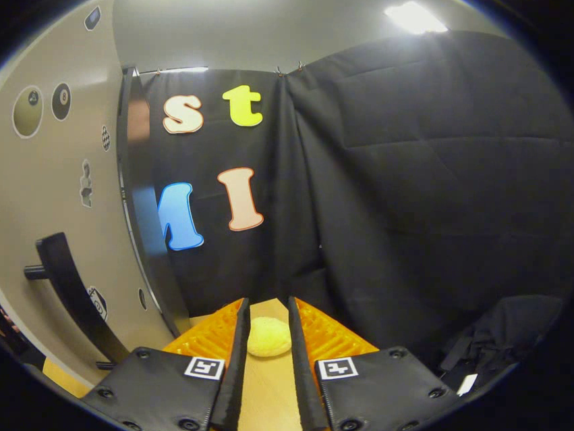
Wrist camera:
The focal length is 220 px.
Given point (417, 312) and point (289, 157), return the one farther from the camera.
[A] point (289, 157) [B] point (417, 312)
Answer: A
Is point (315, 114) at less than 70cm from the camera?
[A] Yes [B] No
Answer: A
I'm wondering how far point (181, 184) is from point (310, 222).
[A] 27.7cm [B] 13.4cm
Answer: A
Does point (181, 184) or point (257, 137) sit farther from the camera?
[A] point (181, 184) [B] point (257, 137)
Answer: B
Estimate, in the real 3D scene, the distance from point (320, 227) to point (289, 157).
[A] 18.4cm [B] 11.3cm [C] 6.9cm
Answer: A
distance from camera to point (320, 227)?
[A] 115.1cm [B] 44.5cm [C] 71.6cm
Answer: B
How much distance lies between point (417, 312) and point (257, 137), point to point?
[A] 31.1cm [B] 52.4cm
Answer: B
